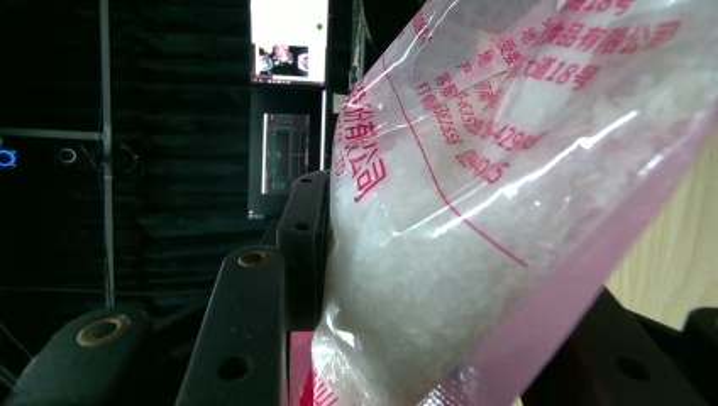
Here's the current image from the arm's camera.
How far into the scene is the bag seen at (508,195), counting from the camera, in centimetres? A rough figure will do. Reply in plain English.

The camera sees the bag seen at (508,195) at a depth of 6 centimetres.

Which one is farther, camera-wise: the spot at pixel (283,39) or the spot at pixel (11,212)? Reply in plain English.

Of the spot at pixel (283,39) and the spot at pixel (11,212), the more remote from the camera is the spot at pixel (11,212).

Is it the case that the spot at pixel (529,137) is closer to the camera than the spot at pixel (198,27)?

Yes

What's the as-the-crow-flies distance from the spot at pixel (283,39) to the spot at pixel (529,137), in centimetres? A rough figure will do. Reply in plain English.

Measured in 3D, the distance from the spot at pixel (283,39) to the spot at pixel (529,137) is 177 centimetres.

Based on this photo, what's the distance between the bag seen at (508,195) and the spot at pixel (198,27), in centimetres? A rough figure will do. Reply in plain English.

The segment joining the bag seen at (508,195) and the spot at pixel (198,27) has a length of 234 centimetres.

Depth of the spot at pixel (127,92) from the viewer, in centimetres? A rough figure will do. Reply in plain English.

The spot at pixel (127,92) lies at roughly 203 centimetres from the camera.

